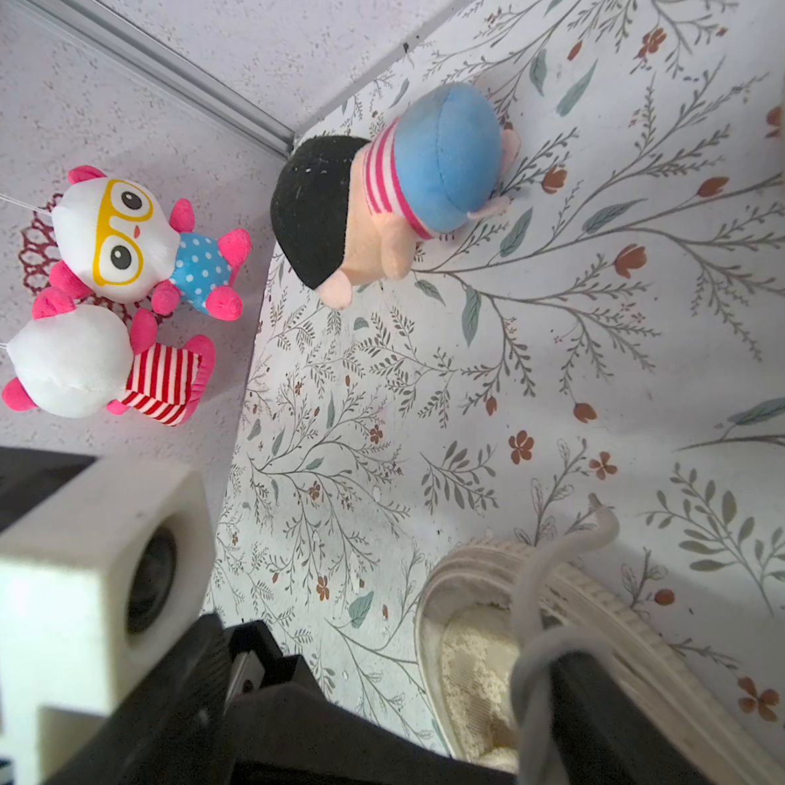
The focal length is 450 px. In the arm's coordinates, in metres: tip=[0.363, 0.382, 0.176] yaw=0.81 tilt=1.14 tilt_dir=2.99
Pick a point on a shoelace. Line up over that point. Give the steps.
Shoelace: at (544, 645)
Spot straight below the gripper: (379, 643)
Gap right in the image ≈ 0.026 m
Gap up in the image ≈ 0.000 m
Image right, in the arm's axes = (cos(yaw), sin(yaw)) = (cos(0.81), sin(0.81)) = (0.689, 0.724)
Image up, in the arm's axes = (-sin(yaw), cos(yaw)) = (-0.724, 0.689)
Move = gap right × image right + gap up × image up = 0.026 × (0.689, 0.724) + 0.000 × (-0.724, 0.689) = (0.018, 0.019) m
Target = tip + move = (0.363, 0.382) + (0.018, 0.019) = (0.381, 0.401) m
Length of the move = √(0.018² + 0.019²) = 0.026 m
Already lined up (within 0.02 m)? 0.026 ≥ 0.02, so no
